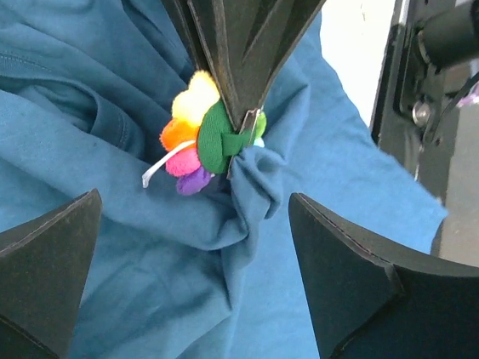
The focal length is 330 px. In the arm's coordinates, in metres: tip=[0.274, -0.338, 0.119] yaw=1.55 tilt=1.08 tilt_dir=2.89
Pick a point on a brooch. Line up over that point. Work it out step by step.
Brooch: at (205, 133)
Where the gripper would land: (168, 203)
Error right in the picture ≈ 0.007 m
Error up in the picture ≈ 0.032 m
Picture right, in the arm's axes = (cos(yaw), sin(yaw)) = (cos(1.55), sin(1.55)) = (0.021, 1.000)
Picture up, in the arm's axes = (-sin(yaw), cos(yaw)) = (-1.000, 0.021)
Move = error right * picture right + error up * picture up = 0.007 * (0.021, 1.000) + 0.032 * (-1.000, 0.021) = (-0.032, 0.008) m
New position = tip + move = (0.274, -0.338) + (-0.032, 0.008) = (0.242, -0.330) m
Length of the move = sqrt((-0.032)^2 + 0.008^2) = 0.033 m
Lined up before the move (within 0.02 m)? 0.033 >= 0.02, so no
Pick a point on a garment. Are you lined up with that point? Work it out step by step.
Garment: at (46, 70)
Where the gripper would land: (168, 203)
Error right in the picture ≈ -0.069 m
Error up in the picture ≈ 0.084 m
Picture right, in the arm's axes = (cos(yaw), sin(yaw)) = (cos(1.55), sin(1.55)) = (0.021, 1.000)
Picture up, in the arm's axes = (-sin(yaw), cos(yaw)) = (-1.000, 0.021)
Move = error right * picture right + error up * picture up = -0.069 * (0.021, 1.000) + 0.084 * (-1.000, 0.021) = (-0.085, -0.067) m
New position = tip + move = (0.274, -0.338) + (-0.085, -0.067) = (0.189, -0.405) m
Length of the move = sqrt((-0.085)^2 + (-0.067)^2) = 0.108 m
Lined up (within 0.02 m)? 0.108 >= 0.02, so no
